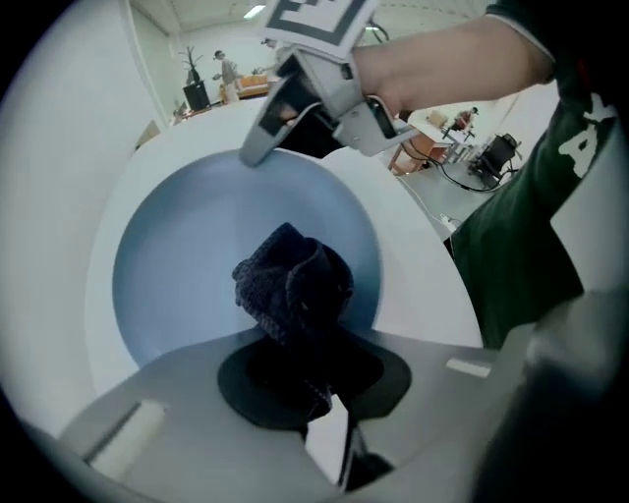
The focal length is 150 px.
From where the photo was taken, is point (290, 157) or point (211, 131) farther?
point (211, 131)

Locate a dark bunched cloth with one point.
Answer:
(292, 286)

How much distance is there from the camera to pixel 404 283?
15.0 cm

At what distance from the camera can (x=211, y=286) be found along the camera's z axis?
0.14 metres

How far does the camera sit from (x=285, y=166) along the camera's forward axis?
16.0cm

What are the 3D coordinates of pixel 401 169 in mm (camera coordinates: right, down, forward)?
(1130, -963, 1519)

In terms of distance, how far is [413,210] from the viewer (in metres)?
0.19

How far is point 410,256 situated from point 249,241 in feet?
0.62

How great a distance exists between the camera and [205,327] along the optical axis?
0.410 ft

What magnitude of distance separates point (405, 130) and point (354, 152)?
0.15 meters

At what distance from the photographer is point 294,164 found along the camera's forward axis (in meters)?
0.16

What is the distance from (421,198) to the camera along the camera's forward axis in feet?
4.12

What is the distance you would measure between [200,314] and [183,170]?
17.7cm

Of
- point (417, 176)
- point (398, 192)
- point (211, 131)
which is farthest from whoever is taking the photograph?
point (417, 176)

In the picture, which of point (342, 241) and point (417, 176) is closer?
point (342, 241)

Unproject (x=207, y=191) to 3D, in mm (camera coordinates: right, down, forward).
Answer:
(-123, -70, 155)

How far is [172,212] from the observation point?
150 mm

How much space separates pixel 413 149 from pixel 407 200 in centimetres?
185.6
